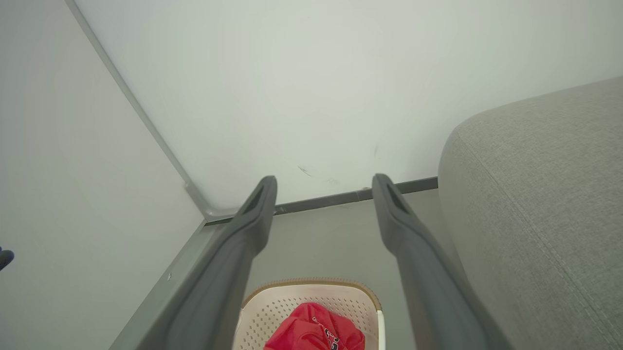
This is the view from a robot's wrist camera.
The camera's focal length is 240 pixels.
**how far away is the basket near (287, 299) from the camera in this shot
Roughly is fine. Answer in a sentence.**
It's 54cm away.

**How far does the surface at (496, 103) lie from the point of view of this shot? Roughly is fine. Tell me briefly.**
Close to 65cm.

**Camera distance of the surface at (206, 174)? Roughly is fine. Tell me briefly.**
100cm from the camera.

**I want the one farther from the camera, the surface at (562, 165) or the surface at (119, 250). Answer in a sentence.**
The surface at (119, 250) lies farther out.

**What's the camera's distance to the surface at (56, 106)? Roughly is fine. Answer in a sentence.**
The camera is 64cm from the surface at (56, 106).

